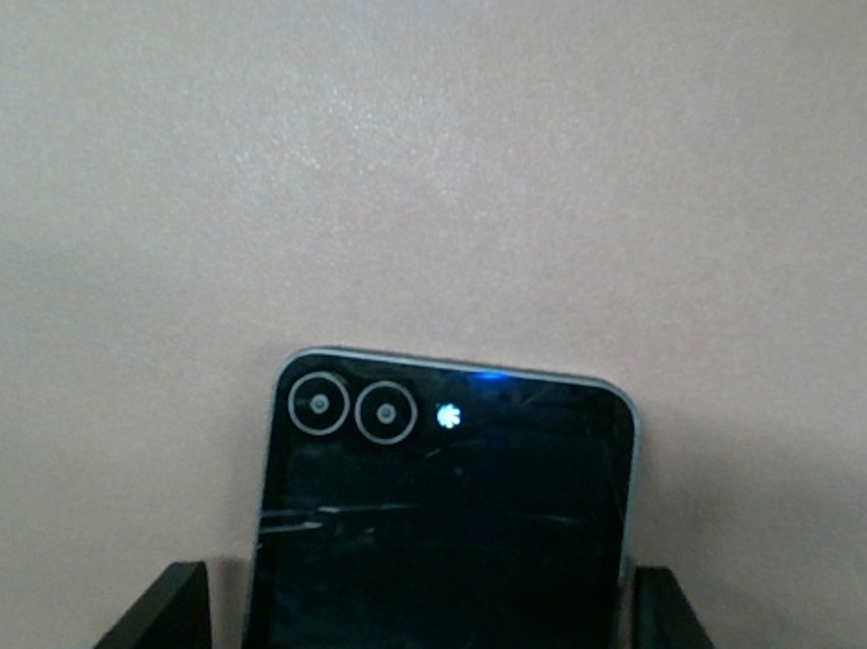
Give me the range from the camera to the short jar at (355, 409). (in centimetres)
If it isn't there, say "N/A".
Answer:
N/A
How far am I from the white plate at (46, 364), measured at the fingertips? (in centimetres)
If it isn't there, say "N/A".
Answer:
N/A
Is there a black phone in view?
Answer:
Yes.
